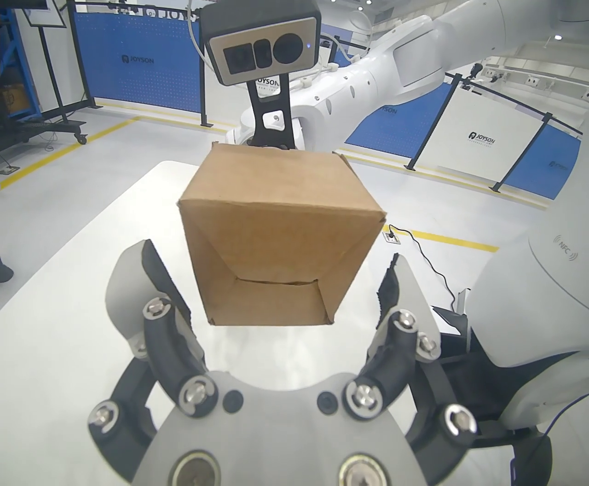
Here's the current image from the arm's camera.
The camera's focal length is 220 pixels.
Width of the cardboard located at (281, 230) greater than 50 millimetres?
yep
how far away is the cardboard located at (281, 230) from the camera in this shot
about 97 millimetres
